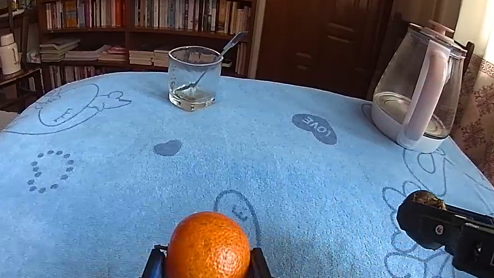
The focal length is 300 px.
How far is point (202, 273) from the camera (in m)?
0.10
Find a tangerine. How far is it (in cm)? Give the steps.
Position in the image: (208, 255)
Opposite edges: (167, 250), (247, 268)
Span in the image = √((247 − 167)² + (268 − 250)²) = 82 px
Actual span ≈ 3.0 cm
Distance from the camera = focal length × actual span / span in the image = 300 × 3.0 / 82 = 11.0 cm
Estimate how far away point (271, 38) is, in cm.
179.8
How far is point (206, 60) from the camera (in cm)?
40.4
